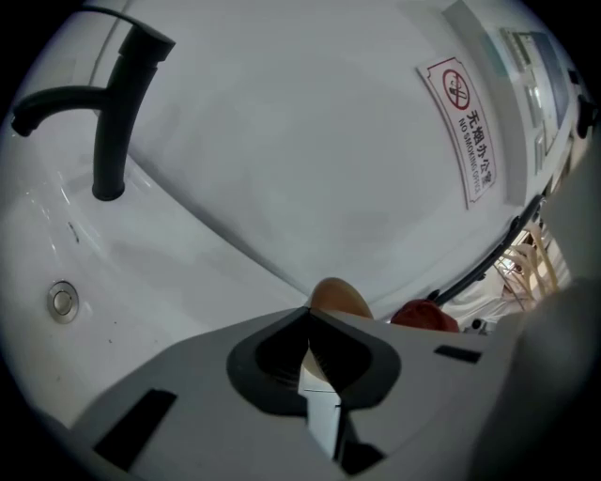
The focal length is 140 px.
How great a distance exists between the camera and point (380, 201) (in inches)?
7.38

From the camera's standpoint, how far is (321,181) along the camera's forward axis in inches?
6.93

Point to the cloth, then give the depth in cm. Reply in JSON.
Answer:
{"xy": [425, 318], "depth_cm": 13.8}

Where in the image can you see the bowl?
(337, 299)

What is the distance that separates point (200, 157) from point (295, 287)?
28.5 centimetres

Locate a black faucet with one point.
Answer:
[111, 113]

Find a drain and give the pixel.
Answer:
(63,302)

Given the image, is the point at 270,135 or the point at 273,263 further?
the point at 273,263

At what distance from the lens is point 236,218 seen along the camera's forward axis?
20.6 cm

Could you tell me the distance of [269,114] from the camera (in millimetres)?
130

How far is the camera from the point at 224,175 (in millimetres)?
169

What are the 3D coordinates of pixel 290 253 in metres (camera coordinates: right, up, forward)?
(-0.023, -0.023, 0.242)

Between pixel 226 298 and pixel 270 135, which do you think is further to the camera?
pixel 226 298

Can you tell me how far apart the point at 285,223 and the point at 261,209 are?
0.04 metres

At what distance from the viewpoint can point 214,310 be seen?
0.26 meters

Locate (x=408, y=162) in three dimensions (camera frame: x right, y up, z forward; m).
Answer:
(0.142, 0.105, 0.154)

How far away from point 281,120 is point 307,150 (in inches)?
1.87

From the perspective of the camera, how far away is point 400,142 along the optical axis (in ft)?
0.46

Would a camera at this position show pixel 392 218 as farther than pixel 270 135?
Yes

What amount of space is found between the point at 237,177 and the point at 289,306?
0.873 ft

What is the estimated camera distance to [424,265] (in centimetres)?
25.5
